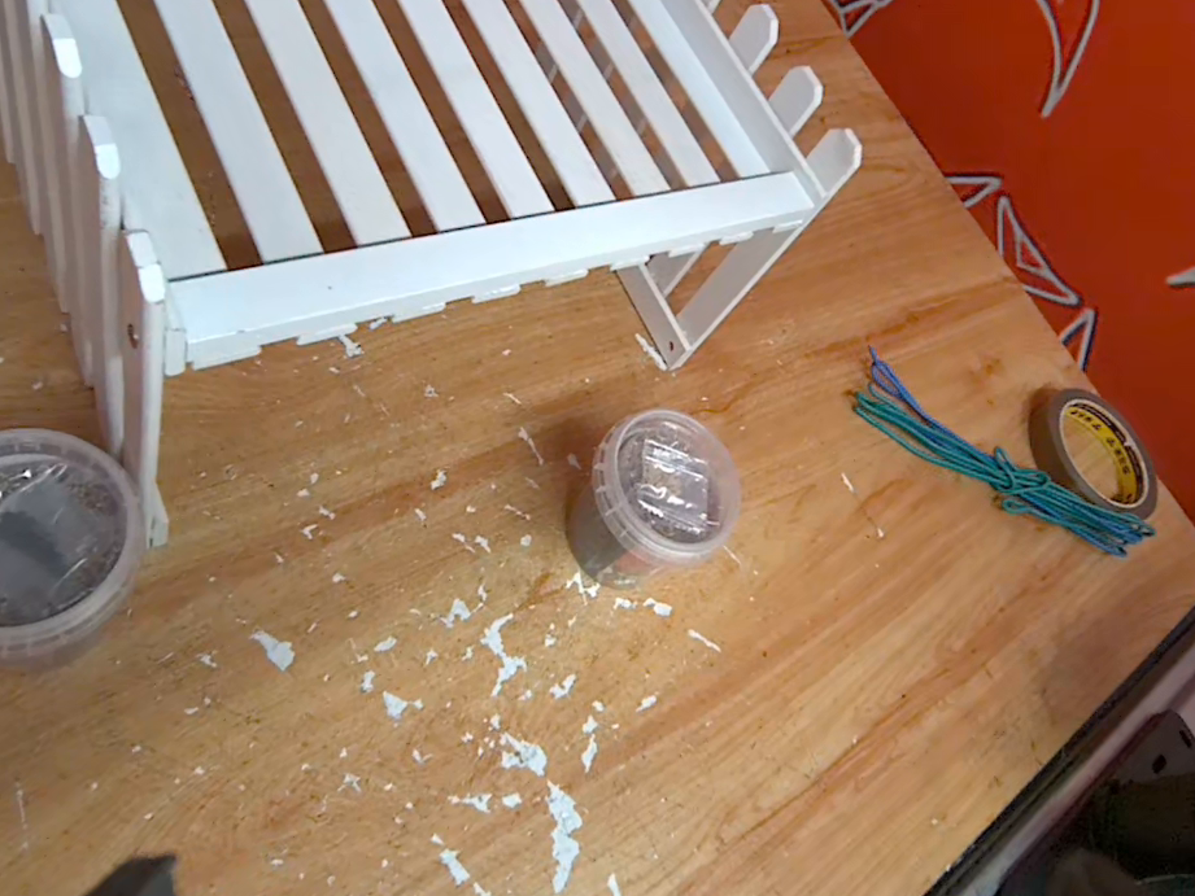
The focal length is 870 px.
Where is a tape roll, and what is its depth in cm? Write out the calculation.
Position in the image: (1069, 419)
Edges: (1036, 408), (1157, 499)
Size in pixels = sqrt((1157 - 1036)^2 + (499 - 408)^2) = 151 px
Actual size: about 10.8 cm
Distance from the camera = focal length * actual size / size in pixels = 870 * 10.8 / 151 = 62.2 cm
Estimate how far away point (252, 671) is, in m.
0.344
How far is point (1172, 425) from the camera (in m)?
0.710
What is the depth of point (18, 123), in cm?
35.5
